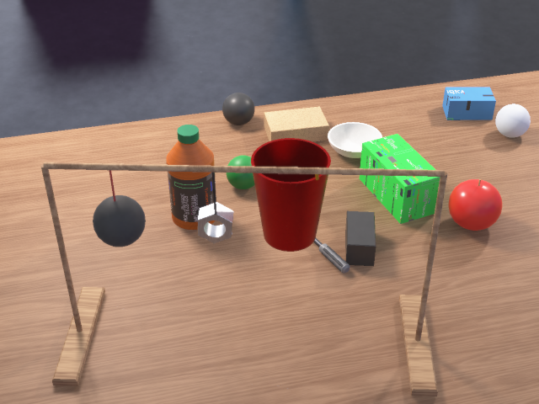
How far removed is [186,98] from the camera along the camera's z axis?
324.6 cm

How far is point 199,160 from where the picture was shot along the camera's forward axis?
112.0 centimetres

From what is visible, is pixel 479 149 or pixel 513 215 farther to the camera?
pixel 479 149

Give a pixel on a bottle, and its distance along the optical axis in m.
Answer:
(189, 183), 1.130 m

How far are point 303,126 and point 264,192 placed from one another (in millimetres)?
497

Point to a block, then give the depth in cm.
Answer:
[360,238], 110.6 cm

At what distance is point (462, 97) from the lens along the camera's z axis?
1404mm

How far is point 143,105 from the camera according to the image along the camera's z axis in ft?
10.518

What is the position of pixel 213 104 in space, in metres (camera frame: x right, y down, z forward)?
(-0.224, -0.389, 3.209)

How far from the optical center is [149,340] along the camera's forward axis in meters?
1.010

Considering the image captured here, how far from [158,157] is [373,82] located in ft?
7.046

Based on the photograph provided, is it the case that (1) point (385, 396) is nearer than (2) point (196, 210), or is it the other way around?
(1) point (385, 396)

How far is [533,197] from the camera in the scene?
4.072 feet

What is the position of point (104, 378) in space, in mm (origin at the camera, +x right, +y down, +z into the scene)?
(-198, 212, 963)

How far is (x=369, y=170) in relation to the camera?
0.839 metres

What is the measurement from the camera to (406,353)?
0.985 metres

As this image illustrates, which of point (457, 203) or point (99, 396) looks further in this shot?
point (457, 203)

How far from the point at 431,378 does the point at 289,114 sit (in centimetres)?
58.2

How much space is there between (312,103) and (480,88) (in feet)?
0.982
